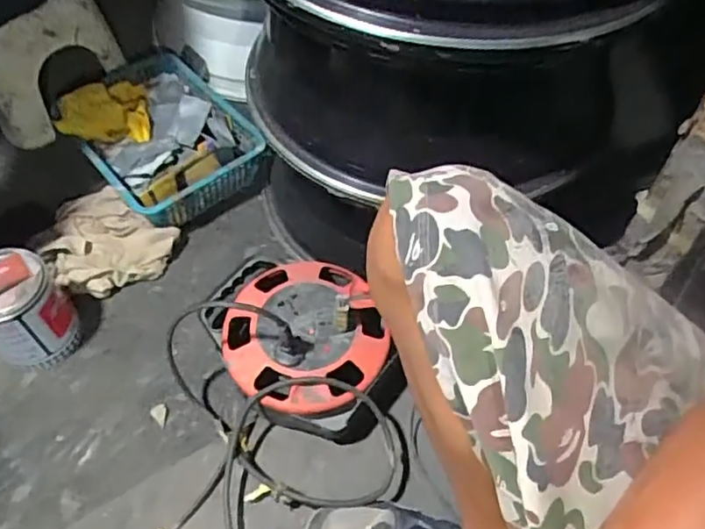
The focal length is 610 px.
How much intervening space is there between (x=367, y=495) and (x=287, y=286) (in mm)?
263

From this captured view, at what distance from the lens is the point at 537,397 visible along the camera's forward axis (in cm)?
38.8

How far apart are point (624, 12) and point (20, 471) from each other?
80.9cm

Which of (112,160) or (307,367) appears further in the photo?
(112,160)

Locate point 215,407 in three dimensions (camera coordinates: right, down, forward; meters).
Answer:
(-0.175, 0.182, 0.778)

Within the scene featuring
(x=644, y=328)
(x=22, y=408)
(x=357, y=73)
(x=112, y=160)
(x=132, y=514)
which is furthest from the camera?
(x=112, y=160)

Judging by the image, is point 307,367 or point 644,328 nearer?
point 644,328

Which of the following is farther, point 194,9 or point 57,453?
point 194,9

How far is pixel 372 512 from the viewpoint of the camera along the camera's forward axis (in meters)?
0.66

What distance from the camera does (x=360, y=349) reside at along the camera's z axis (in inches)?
28.58

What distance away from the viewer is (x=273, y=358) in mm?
709

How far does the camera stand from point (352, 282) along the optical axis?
30.92 inches

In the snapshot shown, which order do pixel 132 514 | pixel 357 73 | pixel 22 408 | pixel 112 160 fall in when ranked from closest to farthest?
pixel 357 73, pixel 132 514, pixel 22 408, pixel 112 160

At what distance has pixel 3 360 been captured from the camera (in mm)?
809

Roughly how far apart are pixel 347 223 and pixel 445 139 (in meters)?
0.25

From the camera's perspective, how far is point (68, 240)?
2.869 ft

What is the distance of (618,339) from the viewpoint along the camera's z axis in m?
0.39

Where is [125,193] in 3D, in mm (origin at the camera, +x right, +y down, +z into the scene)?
(-321, -101, 855)

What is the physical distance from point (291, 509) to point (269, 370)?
0.513ft

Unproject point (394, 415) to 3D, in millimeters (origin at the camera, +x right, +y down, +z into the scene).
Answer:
(52, 190, 767)

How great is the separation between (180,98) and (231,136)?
11.4 cm

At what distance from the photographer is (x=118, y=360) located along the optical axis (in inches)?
31.82

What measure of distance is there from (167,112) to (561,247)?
2.521 feet
